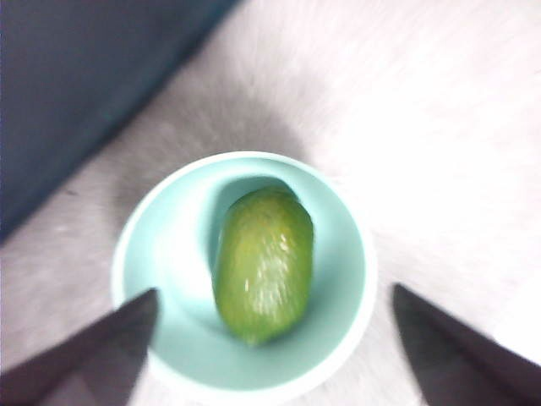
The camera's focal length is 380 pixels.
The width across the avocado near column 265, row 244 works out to 2.0 in.
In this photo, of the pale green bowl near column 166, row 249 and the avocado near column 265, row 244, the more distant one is the pale green bowl.
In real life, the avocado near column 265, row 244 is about 3.2 in long.
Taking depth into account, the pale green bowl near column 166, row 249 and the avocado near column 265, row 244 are 3.0 in apart.
